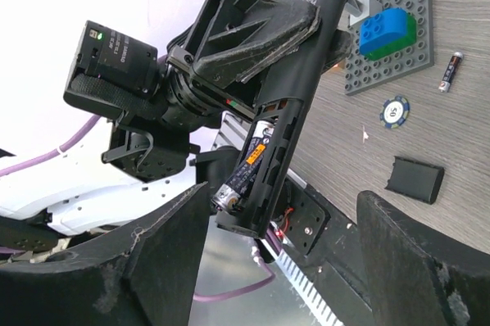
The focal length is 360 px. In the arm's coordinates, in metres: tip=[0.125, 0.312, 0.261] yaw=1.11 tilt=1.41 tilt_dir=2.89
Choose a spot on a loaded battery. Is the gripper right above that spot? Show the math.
Loaded battery: pixel (234, 188)
Where the gripper would land: (281, 196)
Gap right in the picture ≈ -0.016 m
Gap up in the picture ≈ 0.005 m
Picture right, in the arm's axes = (cos(yaw), sin(yaw)) = (cos(1.11), sin(1.11)) = (0.445, 0.896)
Picture up, in the arm's axes = (-sin(yaw), cos(yaw)) = (-0.896, 0.445)
Move = gap right × picture right + gap up × picture up = -0.016 × (0.445, 0.896) + 0.005 × (-0.896, 0.445) = (-0.012, -0.012) m
Goal = tip + move = (0.125, 0.312) + (-0.012, -0.012) = (0.113, 0.300) m
Length of the move = √((-0.012)² + (-0.012)²) = 0.017 m
Lined up (within 0.02 m)? 0.017 < 0.02, so yes
